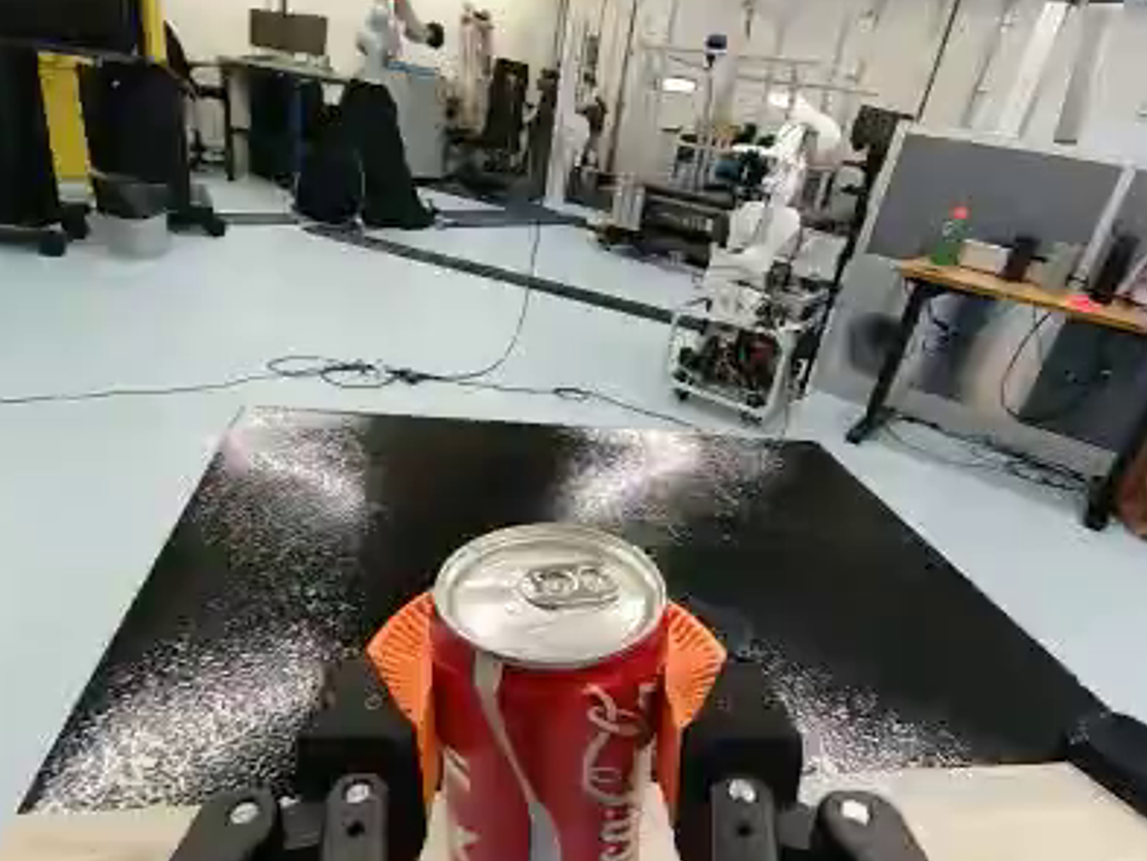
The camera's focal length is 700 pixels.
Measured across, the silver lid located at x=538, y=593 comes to 5.8 cm.
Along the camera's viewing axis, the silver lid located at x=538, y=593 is 18.0 cm out.
